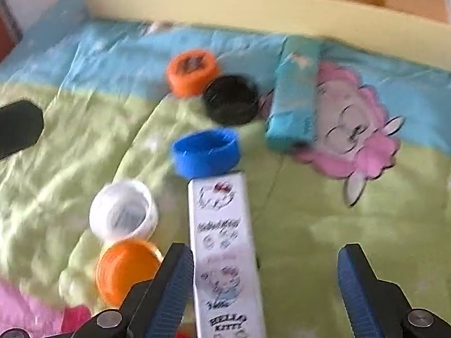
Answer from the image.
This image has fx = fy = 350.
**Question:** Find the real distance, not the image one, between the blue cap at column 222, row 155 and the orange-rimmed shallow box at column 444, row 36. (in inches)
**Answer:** 5.8 inches

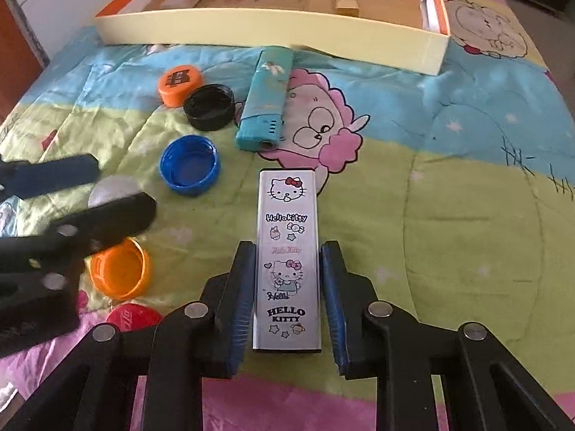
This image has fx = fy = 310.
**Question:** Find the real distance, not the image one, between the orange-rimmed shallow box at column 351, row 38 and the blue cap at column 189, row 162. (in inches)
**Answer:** 5.0 inches

